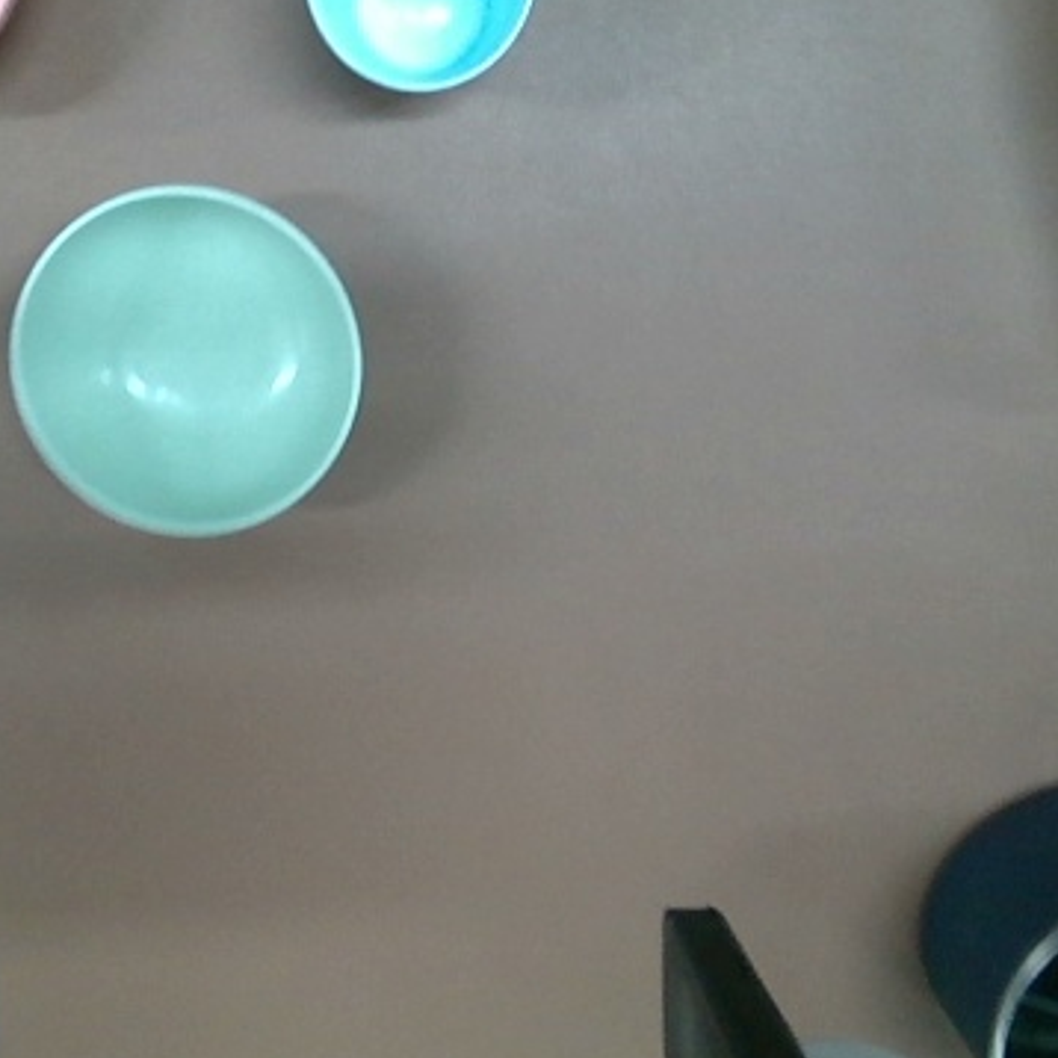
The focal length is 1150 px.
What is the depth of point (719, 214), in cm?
47.2
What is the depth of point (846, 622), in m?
0.523
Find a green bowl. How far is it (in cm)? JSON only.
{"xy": [184, 335], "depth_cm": 47.9}
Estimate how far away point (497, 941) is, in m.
0.576
